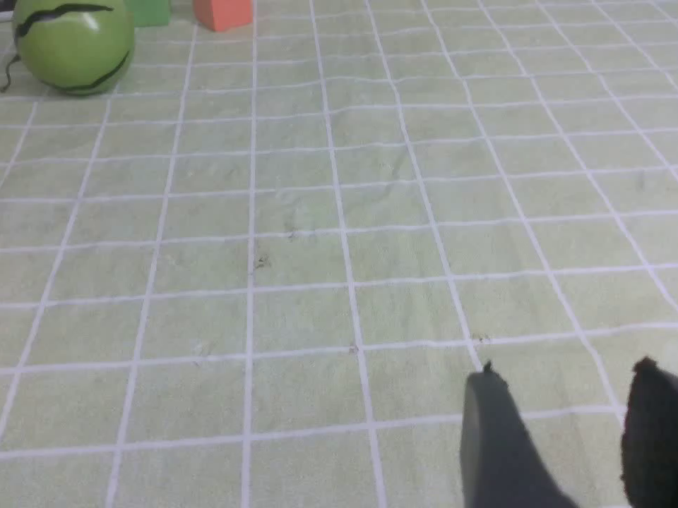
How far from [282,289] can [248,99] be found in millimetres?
184

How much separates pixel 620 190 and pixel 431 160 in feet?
0.34

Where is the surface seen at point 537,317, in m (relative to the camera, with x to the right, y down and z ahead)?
(0.089, 0.029, 0.291)

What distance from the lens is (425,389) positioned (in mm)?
263

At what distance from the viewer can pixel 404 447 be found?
0.800ft

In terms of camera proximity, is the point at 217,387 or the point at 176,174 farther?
the point at 176,174

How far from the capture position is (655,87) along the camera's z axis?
0.44 metres

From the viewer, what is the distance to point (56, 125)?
1.363ft

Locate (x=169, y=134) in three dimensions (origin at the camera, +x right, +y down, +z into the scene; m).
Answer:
(-0.109, -0.077, 0.408)

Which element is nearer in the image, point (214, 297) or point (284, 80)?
point (214, 297)

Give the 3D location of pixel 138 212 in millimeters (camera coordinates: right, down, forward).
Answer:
(-110, -23, 349)

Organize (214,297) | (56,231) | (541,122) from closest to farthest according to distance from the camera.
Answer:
(214,297) < (56,231) < (541,122)

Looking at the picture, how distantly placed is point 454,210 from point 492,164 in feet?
0.17

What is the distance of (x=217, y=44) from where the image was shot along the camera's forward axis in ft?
1.65

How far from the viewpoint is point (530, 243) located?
32.8cm

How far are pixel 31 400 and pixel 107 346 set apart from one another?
37 mm

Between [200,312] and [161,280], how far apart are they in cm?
3.1

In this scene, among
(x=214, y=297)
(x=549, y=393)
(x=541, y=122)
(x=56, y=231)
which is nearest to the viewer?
(x=549, y=393)

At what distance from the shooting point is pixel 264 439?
246 mm

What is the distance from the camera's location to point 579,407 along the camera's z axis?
257mm

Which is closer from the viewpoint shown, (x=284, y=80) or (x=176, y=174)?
(x=176, y=174)

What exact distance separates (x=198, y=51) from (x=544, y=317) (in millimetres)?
337

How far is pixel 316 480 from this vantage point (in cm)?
23.4
